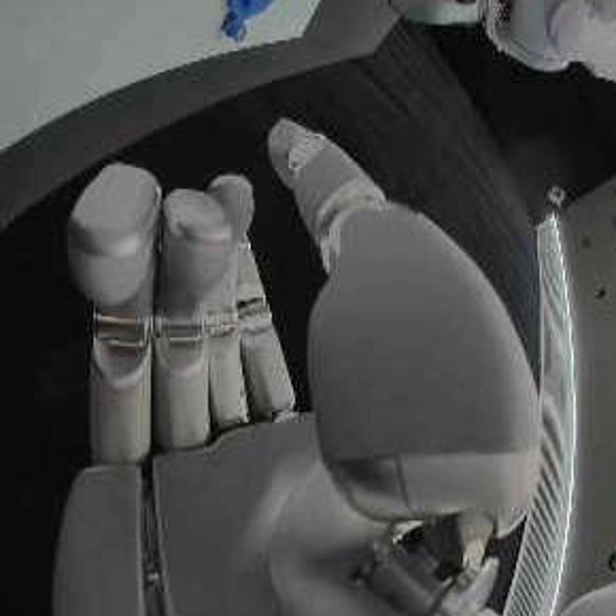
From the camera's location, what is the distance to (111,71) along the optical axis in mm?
164

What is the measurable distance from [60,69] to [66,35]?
0.079 feet

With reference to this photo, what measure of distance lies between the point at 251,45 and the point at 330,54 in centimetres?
28.1

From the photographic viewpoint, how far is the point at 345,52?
53.6cm

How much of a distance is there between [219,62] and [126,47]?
14.6 cm

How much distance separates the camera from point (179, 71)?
0.785ft

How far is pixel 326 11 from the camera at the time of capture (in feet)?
1.131

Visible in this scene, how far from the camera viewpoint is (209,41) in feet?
0.738

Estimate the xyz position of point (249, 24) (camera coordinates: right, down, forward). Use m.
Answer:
(-0.065, -0.251, 0.248)

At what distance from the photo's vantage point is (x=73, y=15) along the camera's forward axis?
0.335 ft

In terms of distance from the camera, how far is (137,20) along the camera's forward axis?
0.476ft

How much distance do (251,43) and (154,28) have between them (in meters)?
0.153

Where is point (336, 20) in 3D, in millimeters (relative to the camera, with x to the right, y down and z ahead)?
(54, -398, 390)

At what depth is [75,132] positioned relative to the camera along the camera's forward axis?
186 mm

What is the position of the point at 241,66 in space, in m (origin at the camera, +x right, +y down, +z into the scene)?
(-0.089, -0.255, 0.316)

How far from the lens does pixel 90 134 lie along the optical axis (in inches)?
8.04
